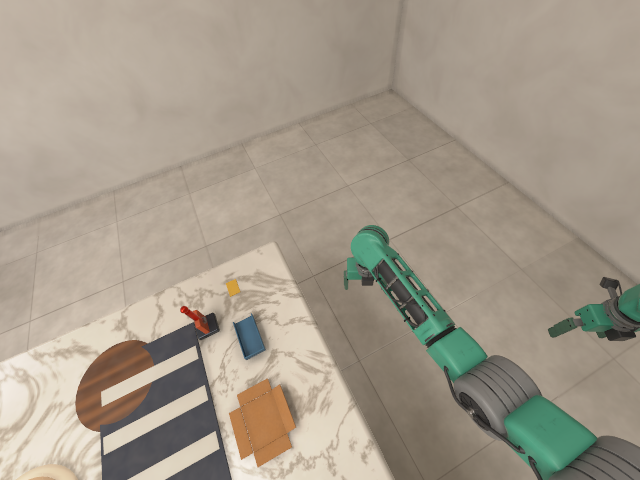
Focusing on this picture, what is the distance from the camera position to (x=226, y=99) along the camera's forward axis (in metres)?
2.383

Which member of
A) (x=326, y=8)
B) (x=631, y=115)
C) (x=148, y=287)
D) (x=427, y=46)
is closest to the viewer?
(x=631, y=115)

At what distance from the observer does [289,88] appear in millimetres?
2556

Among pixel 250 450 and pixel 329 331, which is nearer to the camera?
pixel 250 450

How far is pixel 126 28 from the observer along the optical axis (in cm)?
179.4

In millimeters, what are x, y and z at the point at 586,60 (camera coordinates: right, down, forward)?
(1402, -944, 1503)

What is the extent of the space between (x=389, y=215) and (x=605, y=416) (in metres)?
1.547

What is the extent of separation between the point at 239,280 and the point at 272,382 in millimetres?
379

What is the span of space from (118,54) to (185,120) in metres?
0.579

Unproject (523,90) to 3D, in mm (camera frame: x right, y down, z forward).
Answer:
(1318, -969, 1852)

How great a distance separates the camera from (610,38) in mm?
1388

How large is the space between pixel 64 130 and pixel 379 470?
8.992 feet

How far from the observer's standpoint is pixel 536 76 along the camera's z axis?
5.739ft

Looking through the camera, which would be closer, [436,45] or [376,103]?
[436,45]

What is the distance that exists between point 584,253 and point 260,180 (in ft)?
7.816

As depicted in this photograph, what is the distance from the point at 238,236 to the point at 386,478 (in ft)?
5.700

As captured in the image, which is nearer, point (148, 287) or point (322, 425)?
point (322, 425)

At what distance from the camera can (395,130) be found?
2.679 metres

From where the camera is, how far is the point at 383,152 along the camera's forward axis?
8.289 ft

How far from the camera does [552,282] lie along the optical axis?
176.5 centimetres

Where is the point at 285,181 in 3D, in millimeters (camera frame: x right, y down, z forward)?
(-292, -496, 2423)

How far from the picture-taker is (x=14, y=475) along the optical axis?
31.13 inches

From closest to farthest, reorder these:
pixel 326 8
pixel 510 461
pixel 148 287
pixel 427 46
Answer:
pixel 510 461, pixel 148 287, pixel 326 8, pixel 427 46
